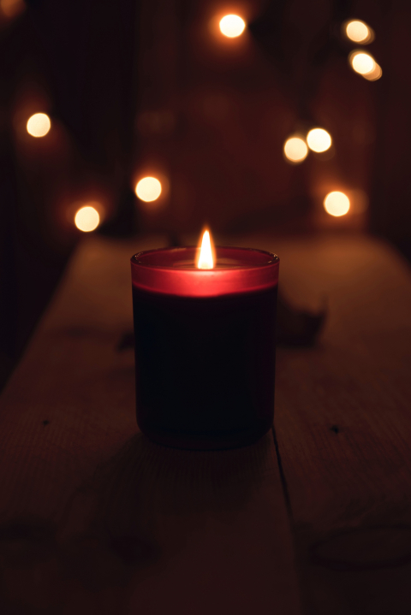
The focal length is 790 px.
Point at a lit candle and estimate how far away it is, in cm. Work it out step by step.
Location: (205, 345)
Edges: (205, 233), (205, 449)
Size in the image = 449 - 233 = 216 px
Physical size ≈ 11.3 cm
Depth = focal length · physical size / size in the image = 790 · 11.3 / 216 = 41.3 cm
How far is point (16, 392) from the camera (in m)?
0.49
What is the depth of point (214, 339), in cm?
40.7
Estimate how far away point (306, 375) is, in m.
0.53
